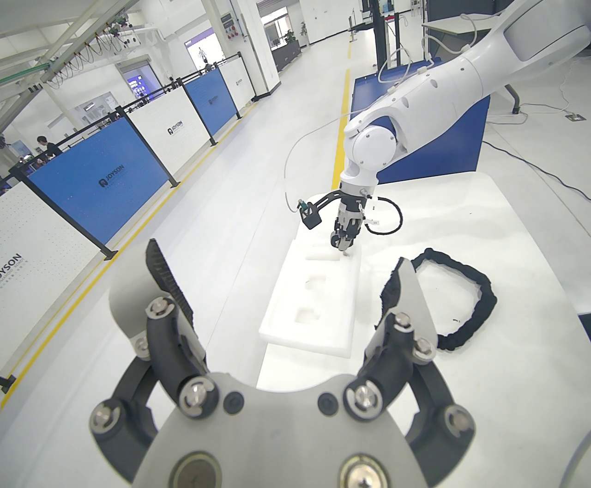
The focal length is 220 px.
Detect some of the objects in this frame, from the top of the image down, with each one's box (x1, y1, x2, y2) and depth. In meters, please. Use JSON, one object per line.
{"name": "white partition panel", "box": [220, 57, 255, 110], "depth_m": 4.880}
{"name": "blue partition panel", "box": [351, 61, 490, 183], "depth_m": 0.701}
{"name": "blue partition panel", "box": [186, 69, 236, 135], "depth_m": 4.185}
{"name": "white partition panel", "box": [129, 88, 210, 175], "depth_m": 3.394}
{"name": "blue partition panel", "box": [29, 119, 168, 244], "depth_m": 2.637}
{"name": "white foam tray", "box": [259, 239, 362, 358], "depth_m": 0.512}

